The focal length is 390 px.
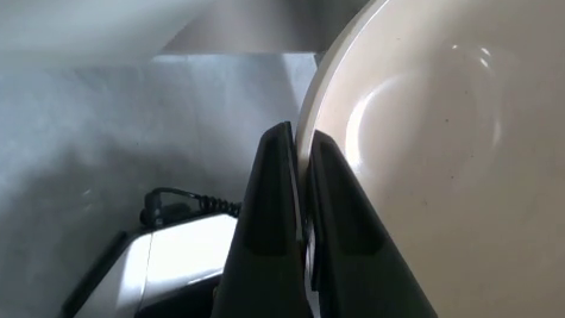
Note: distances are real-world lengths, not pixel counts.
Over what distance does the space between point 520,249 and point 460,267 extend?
0.025 metres

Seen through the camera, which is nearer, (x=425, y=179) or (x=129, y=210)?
(x=425, y=179)

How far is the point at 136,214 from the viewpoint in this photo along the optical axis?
0.740 meters

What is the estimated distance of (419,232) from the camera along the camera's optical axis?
170 millimetres

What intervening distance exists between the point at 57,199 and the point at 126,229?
0.437 ft

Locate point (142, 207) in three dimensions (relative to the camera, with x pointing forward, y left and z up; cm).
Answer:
(74.6, 27.3, -9.5)

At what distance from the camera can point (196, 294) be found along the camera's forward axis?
56.2 centimetres

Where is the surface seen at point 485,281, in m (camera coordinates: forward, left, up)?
(0.161, -0.083, -0.050)

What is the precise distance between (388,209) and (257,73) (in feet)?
2.450

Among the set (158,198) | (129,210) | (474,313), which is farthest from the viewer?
(129,210)

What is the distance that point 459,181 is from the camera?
0.565 feet

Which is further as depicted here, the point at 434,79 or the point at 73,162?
the point at 73,162

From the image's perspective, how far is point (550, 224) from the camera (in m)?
0.161

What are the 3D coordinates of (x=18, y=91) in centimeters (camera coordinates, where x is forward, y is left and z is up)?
(62.2, 43.7, 11.2)

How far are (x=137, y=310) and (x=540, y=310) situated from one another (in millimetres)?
490

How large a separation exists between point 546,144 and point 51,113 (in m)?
0.711

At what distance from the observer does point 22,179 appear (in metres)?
0.634

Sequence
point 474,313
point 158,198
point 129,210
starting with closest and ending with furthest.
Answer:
1. point 474,313
2. point 158,198
3. point 129,210

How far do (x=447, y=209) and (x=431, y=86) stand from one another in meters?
0.054

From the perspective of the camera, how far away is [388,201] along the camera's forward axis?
167 millimetres

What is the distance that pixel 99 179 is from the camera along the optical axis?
70.3 centimetres

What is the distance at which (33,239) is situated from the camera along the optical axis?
648 millimetres
